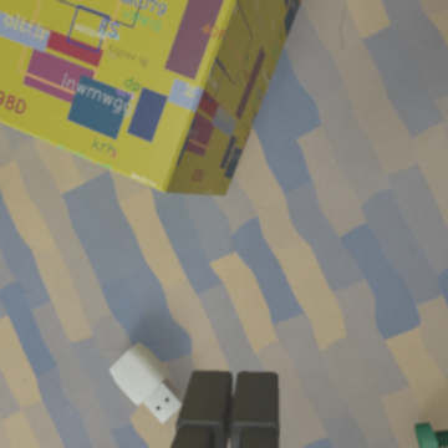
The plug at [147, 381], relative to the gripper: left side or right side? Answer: Left.
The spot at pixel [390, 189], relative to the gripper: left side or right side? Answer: Right.
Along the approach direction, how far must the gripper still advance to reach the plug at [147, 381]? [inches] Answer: 1.4 inches.
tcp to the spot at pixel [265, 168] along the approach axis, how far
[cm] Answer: About 5.9 centimetres.
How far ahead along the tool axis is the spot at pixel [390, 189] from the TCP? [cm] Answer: The spot at pixel [390, 189]: 5.1 centimetres.
